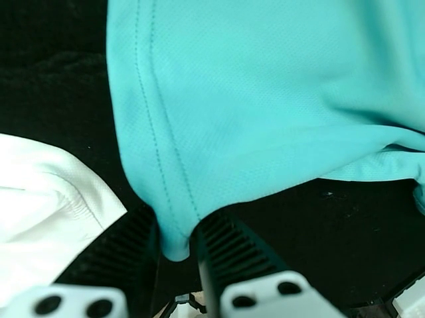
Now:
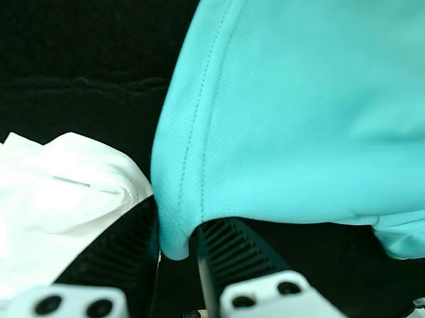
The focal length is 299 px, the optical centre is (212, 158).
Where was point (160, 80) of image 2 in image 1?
[71, 55]
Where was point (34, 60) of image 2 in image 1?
out of view
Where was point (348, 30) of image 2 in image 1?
out of view
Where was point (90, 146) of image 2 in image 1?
[13, 145]
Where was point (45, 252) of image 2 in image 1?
[2, 262]
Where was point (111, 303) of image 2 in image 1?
on the gripper
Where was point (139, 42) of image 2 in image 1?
[31, 11]
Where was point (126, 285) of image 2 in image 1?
on the gripper
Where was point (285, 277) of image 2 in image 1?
on the gripper
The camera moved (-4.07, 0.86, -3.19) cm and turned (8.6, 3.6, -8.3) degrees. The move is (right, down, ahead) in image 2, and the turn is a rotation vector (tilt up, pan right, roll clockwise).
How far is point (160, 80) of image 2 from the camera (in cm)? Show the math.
Same point in image 1: (71, 55)
Lens distortion: small
Corrected for the turn = (71, 55) rotated by (-8.6, -3.6, 8.3) degrees = (67, 81)
Disparity in x = 67 − 160 = -93 px
Pixels from centre = 67 − 212 = -145 px
Depth = (focal length × move right − pixels from centre × move ahead) ÷ disparity = (299 × (-4.07) − (-145) × (-3.19)) ÷ (-93) = (-1216.93 − 462.55) ÷ (-93) = -1679.48 ÷ (-93) = 18.1 cm
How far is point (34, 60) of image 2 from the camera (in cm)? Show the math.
Same point in image 1: out of view, so can't triangulate
Depth ≈ 17.3 cm
